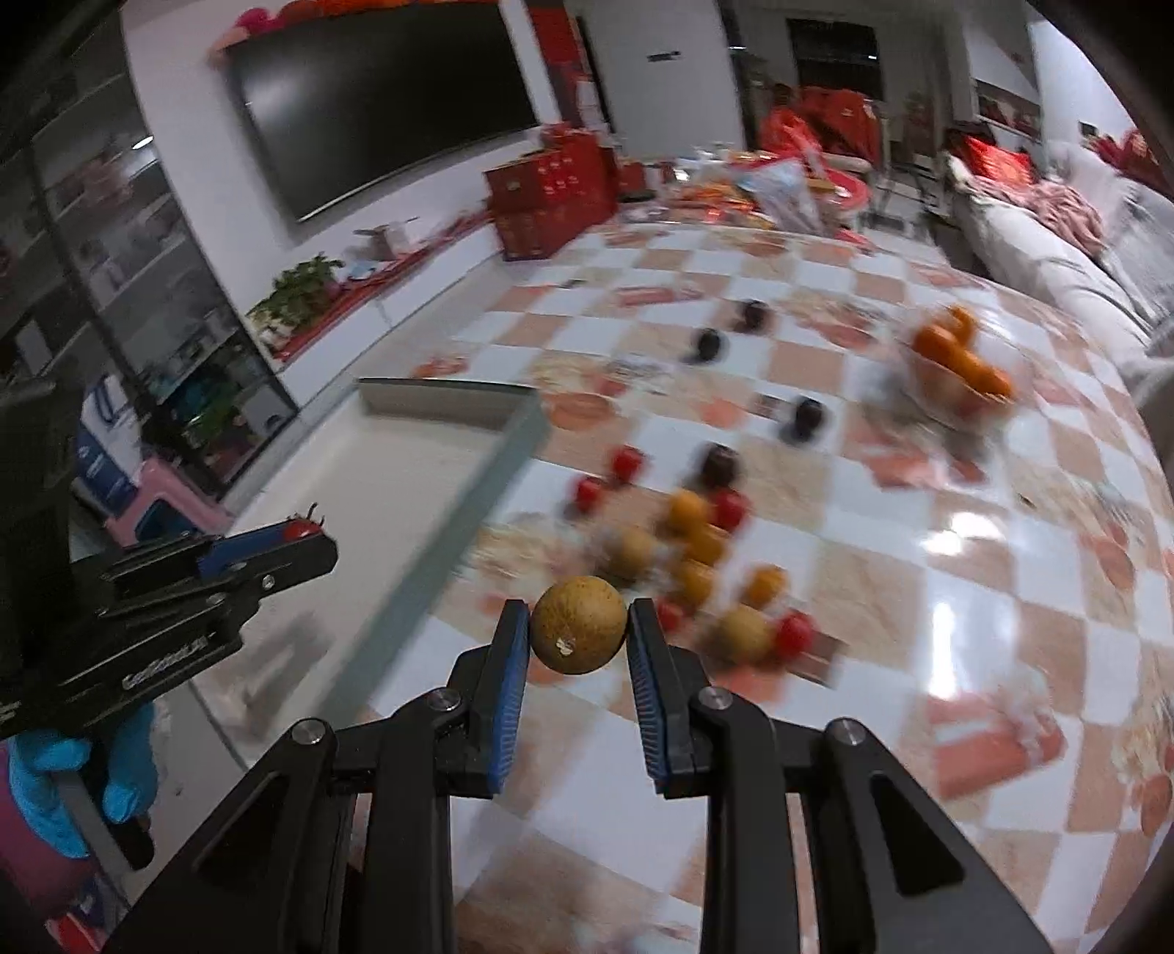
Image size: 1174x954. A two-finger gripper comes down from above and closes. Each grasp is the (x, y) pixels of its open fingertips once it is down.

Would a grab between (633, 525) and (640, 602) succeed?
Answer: Yes

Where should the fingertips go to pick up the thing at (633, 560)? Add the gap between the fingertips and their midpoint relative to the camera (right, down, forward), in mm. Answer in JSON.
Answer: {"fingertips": [[600, 552], [669, 567]], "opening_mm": 38, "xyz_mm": [30, 30, 228]}

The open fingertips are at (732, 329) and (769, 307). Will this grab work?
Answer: Yes

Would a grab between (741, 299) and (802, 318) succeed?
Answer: No

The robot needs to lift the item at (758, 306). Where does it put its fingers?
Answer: [[735, 320], [772, 316]]

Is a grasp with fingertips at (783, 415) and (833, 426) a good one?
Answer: Yes

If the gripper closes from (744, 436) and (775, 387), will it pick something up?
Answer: No

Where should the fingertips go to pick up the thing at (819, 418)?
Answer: [[775, 419], [838, 437]]

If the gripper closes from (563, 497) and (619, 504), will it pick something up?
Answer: Yes

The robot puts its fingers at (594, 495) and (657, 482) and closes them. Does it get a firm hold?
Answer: No

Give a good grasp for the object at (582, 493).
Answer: [[559, 506], [623, 495]]

